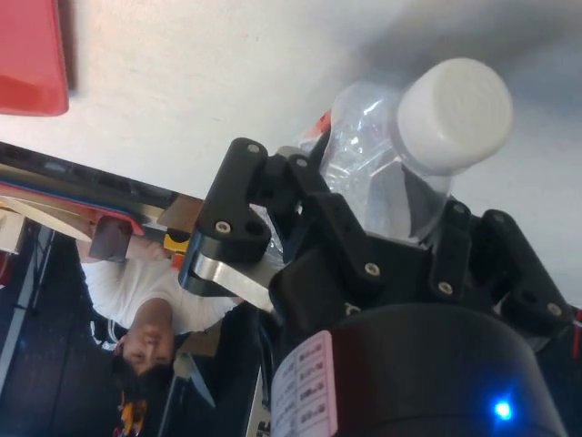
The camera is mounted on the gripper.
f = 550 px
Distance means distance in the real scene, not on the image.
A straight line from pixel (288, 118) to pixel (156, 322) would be 1.59 metres long.
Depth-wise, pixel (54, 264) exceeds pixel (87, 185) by 2.67 metres.
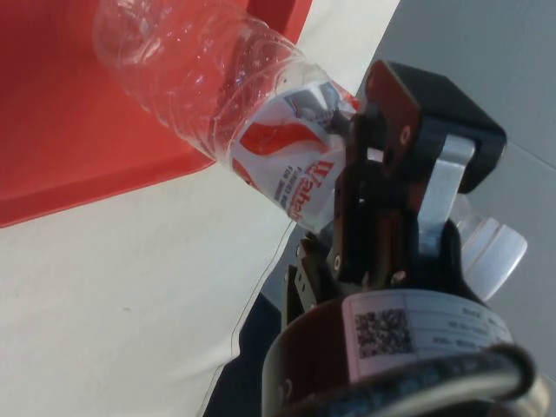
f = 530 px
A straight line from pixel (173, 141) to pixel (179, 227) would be 0.11 metres long.
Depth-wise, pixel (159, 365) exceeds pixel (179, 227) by 0.16 metres.
